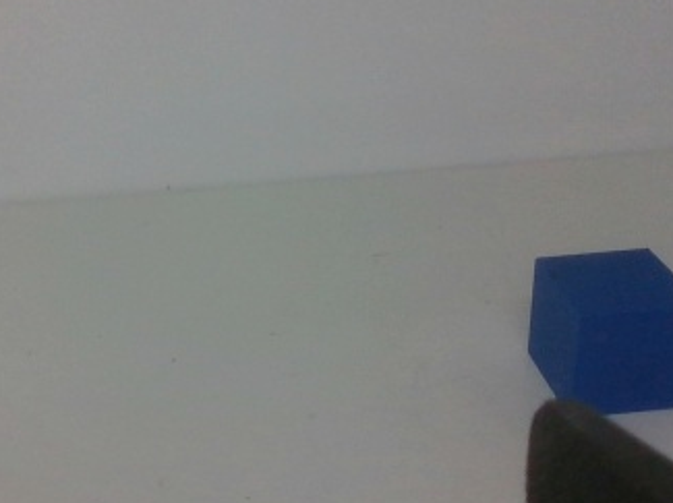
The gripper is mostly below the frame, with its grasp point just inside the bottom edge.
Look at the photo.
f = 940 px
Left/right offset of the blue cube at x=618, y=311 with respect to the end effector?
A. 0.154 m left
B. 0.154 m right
B
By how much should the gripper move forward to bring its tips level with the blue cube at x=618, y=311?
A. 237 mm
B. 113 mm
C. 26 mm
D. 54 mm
A
